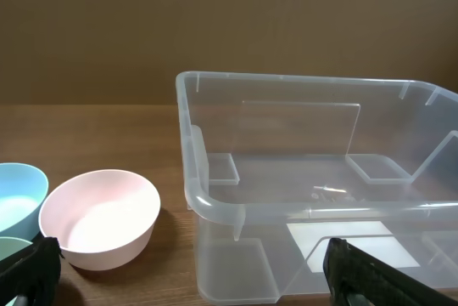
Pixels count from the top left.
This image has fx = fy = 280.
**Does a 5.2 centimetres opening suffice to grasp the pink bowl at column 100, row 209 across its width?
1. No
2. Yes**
1.

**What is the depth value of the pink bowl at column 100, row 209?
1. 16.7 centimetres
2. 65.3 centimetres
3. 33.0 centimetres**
3.

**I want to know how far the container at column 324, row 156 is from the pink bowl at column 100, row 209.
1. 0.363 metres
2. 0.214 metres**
1.

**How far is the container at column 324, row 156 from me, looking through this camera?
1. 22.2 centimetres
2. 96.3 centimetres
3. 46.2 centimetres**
3.

